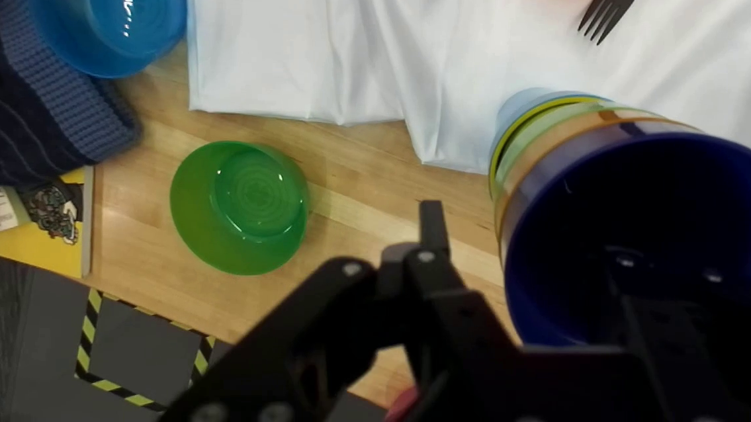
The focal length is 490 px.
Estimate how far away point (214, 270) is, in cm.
48.2
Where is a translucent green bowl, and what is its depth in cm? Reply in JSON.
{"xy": [245, 206], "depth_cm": 45.4}
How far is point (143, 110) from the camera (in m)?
0.441
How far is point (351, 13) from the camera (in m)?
0.375
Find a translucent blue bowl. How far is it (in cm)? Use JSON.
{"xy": [110, 12], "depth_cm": 41.8}
